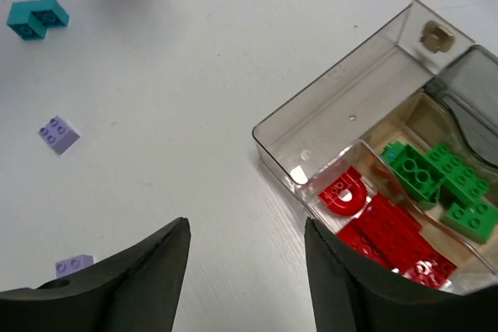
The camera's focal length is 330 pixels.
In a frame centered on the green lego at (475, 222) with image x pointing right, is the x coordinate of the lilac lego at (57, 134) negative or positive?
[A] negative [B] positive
A
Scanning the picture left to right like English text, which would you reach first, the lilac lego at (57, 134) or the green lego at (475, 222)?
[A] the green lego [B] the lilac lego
B
